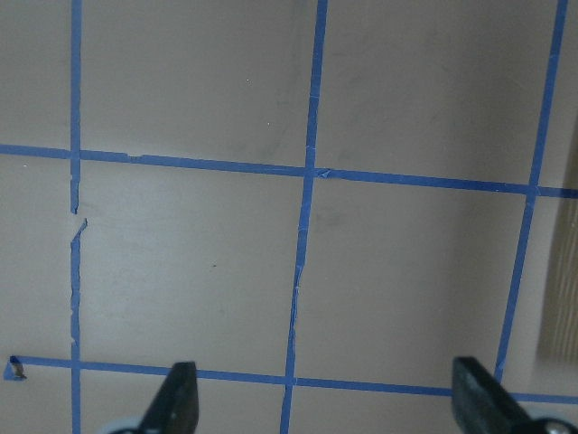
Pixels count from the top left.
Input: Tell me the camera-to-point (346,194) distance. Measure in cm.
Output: About 44.5 cm
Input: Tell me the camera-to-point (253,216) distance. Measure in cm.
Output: About 44.9 cm
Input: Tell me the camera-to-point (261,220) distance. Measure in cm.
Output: About 45.0 cm
